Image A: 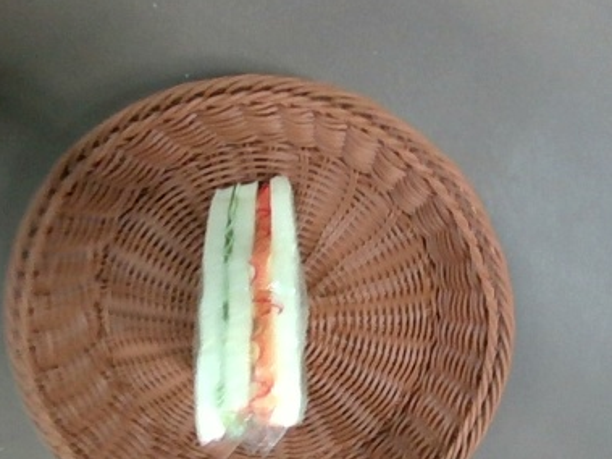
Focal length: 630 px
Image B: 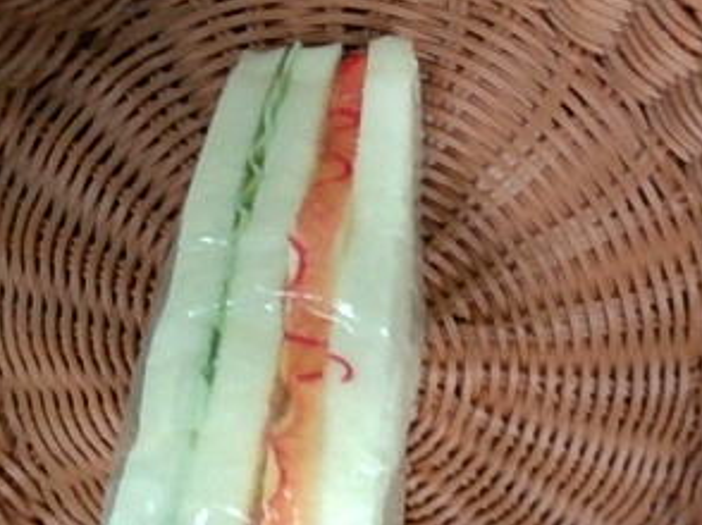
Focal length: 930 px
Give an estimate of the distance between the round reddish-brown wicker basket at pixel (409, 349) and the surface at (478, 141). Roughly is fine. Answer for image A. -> I'd say 141 millimeters.
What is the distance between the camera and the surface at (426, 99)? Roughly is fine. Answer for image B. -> The depth is 245 millimeters.
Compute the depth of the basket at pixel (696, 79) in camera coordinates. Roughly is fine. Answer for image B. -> Roughly 211 millimeters.
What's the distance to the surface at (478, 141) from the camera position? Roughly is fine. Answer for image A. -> It's about 392 millimeters away.
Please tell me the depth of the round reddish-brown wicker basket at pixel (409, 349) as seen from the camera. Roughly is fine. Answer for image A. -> Around 402 millimeters.
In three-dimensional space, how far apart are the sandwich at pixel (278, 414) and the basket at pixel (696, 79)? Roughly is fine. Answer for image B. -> That's roughly 123 millimeters.
